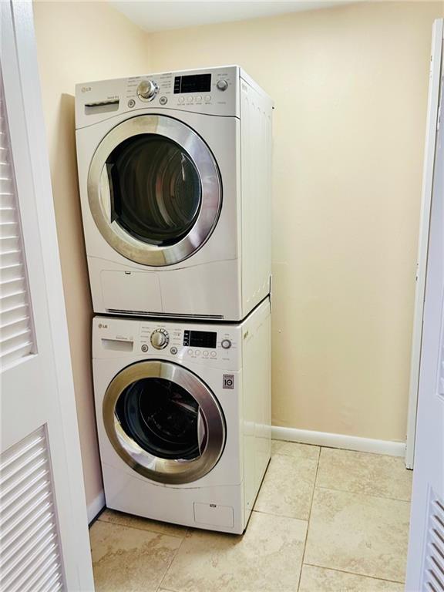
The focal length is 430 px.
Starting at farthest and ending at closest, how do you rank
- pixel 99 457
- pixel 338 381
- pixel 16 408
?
1. pixel 338 381
2. pixel 99 457
3. pixel 16 408

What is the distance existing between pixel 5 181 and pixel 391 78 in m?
1.82

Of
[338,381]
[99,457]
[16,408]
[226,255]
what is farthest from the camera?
[338,381]

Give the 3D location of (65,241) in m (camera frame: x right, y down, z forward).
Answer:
(-0.62, -0.21, 1.70)

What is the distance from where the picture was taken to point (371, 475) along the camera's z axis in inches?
87.2

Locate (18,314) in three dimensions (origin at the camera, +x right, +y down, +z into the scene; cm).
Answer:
(-46, 4, 97)

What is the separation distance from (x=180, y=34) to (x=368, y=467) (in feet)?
8.08

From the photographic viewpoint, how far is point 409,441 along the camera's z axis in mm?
2232

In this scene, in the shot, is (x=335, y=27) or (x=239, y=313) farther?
(x=335, y=27)

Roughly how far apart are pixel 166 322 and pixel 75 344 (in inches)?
15.5

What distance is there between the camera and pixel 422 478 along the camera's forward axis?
1.06 meters

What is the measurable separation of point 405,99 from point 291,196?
0.67m

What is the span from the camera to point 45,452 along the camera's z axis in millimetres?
1061

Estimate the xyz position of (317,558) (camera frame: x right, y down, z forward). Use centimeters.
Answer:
(38, 104, 171)

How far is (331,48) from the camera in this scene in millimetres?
2055

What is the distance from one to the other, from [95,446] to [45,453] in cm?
93

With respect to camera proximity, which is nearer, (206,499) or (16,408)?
(16,408)

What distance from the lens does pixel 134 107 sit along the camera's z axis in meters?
1.57

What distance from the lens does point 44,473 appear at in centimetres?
106

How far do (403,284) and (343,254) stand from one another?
0.33m

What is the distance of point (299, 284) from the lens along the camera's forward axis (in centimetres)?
233

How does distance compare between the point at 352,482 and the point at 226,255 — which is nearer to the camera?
the point at 226,255

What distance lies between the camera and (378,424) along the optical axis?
93.0 inches
